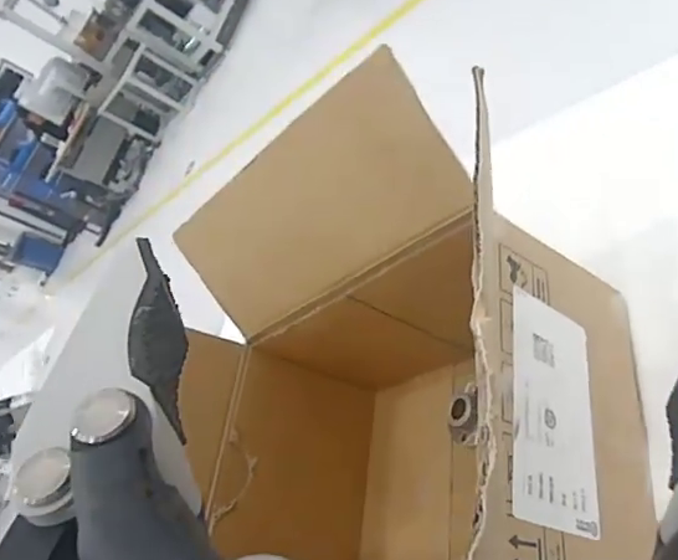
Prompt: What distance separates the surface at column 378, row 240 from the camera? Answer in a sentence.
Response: Its depth is about 0.4 m.

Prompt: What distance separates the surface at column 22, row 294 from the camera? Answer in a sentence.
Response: Its depth is about 5.9 m.

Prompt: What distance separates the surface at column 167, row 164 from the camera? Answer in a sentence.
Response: Its depth is about 4.9 m.

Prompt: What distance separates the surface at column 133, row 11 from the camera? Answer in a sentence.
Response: Its depth is about 4.7 m.

